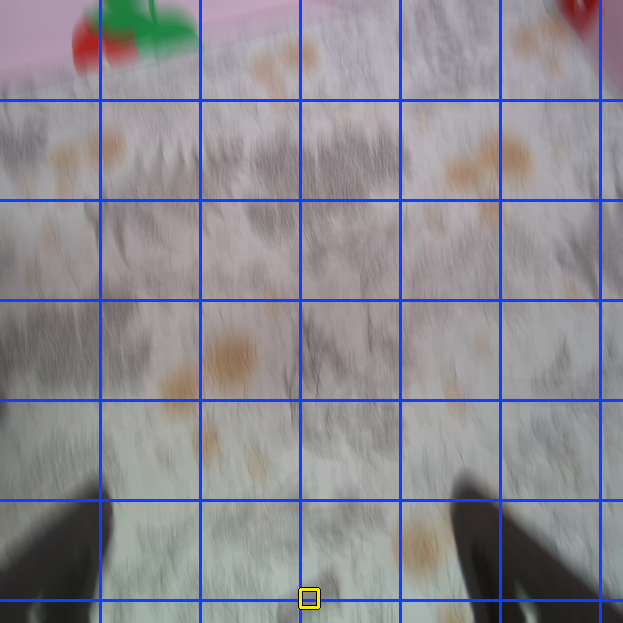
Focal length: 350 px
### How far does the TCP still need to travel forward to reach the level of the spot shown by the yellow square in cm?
5.0

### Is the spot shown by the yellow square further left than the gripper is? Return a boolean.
False

